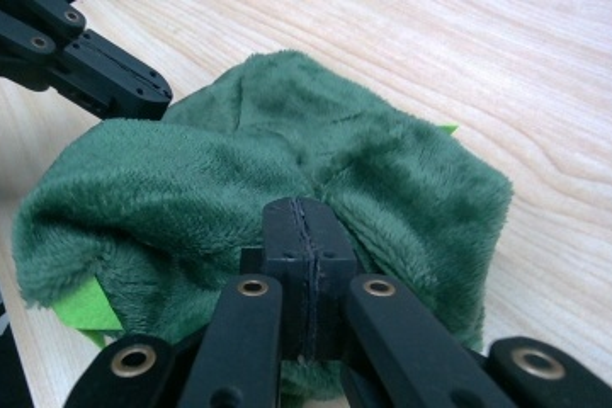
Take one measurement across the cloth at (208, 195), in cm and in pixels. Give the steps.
Physical span ~ 13.4 cm
Opposite edges: (33, 191), (508, 202)
Apparent span = sqrt((508 - 33)**2 + (202 - 191)**2) = 475 px
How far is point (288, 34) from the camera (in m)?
0.279
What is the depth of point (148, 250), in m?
0.097
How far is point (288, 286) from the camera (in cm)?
7.6
